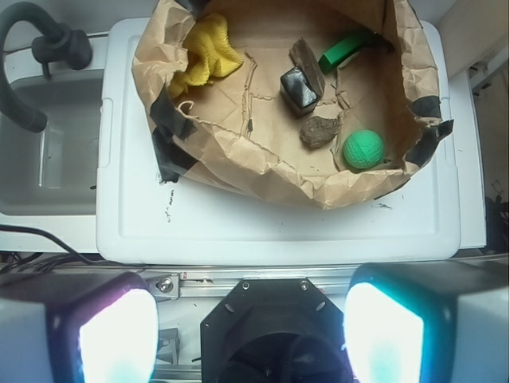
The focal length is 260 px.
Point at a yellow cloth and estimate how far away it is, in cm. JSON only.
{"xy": [205, 56], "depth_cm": 25.5}
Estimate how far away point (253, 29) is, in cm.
29.7
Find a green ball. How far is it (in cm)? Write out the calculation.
Position in the image: (363, 148)
Edge pixels: (342, 150), (384, 150)
Apparent size = 384 − 342 = 42 px
Physical size ≈ 4.0 cm
Depth = focal length × physical size / apparent size = 260 × 4.0 / 42 = 24.8 cm
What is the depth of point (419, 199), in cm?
28.2
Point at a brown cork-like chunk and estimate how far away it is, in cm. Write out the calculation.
Position in the image: (320, 130)
Edge pixels: (300, 130), (335, 135)
Apparent size = √((335 − 300)² + (135 − 130)²) = 35 px
Physical size ≈ 3.7 cm
Depth = focal length × physical size / apparent size = 260 × 3.7 / 35 = 27.5 cm
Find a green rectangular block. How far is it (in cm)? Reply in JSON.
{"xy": [344, 48], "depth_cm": 27.1}
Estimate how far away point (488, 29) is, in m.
0.21
